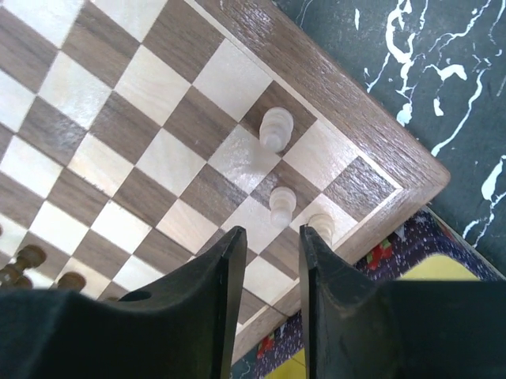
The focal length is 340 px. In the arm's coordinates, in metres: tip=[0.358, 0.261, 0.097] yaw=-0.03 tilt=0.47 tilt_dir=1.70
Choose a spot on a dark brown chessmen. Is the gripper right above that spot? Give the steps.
Dark brown chessmen: at (30, 258)
Where the gripper would land: (280, 188)
Gap right in the picture ≈ -0.163 m
Gap up in the picture ≈ -0.052 m
Picture right, in the arm's axes = (cos(yaw), sin(yaw)) = (cos(-0.03), sin(-0.03)) = (1.000, -0.030)
Picture up, in the arm's axes = (-sin(yaw), cos(yaw)) = (0.030, 1.000)
Move = gap right × picture right + gap up × picture up = -0.163 × (1.000, -0.030) + (-0.052) × (0.030, 1.000) = (-0.165, -0.047) m
New position = tip + move = (0.358, 0.261) + (-0.165, -0.047) = (0.193, 0.214) m
Length of the move = √((-0.165)² + (-0.047)²) = 0.172 m
Lined up (within 0.02 m)? 0.172 ≥ 0.02, so no
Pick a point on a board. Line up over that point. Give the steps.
Board: at (116, 92)
Where the gripper would land: (280, 188)
Gap right in the picture ≈ -0.087 m
Gap up in the picture ≈ 0.051 m
Picture right, in the arm's axes = (cos(yaw), sin(yaw)) = (cos(-0.03), sin(-0.03)) = (1.000, -0.030)
Picture up, in the arm's axes = (-sin(yaw), cos(yaw)) = (0.030, 1.000)
Move = gap right × picture right + gap up × picture up = -0.087 × (1.000, -0.030) + 0.051 × (0.030, 1.000) = (-0.085, 0.054) m
New position = tip + move = (0.358, 0.261) + (-0.085, 0.054) = (0.273, 0.315) m
Length of the move = √((-0.085)² + 0.054²) = 0.101 m
Lined up before the move (within 0.02 m)? 0.101 ≥ 0.02, so no
